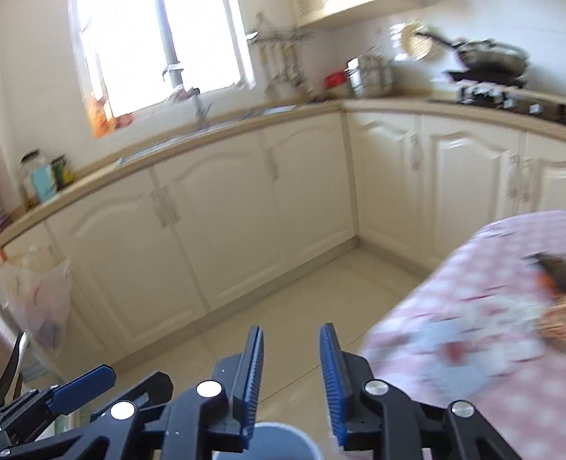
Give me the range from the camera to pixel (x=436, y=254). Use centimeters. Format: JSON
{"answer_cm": 109.2}
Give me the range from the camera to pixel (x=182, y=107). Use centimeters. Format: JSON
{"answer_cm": 139.0}
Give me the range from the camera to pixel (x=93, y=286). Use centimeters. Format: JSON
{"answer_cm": 88.2}
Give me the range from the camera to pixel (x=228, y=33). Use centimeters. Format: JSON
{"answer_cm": 147.0}
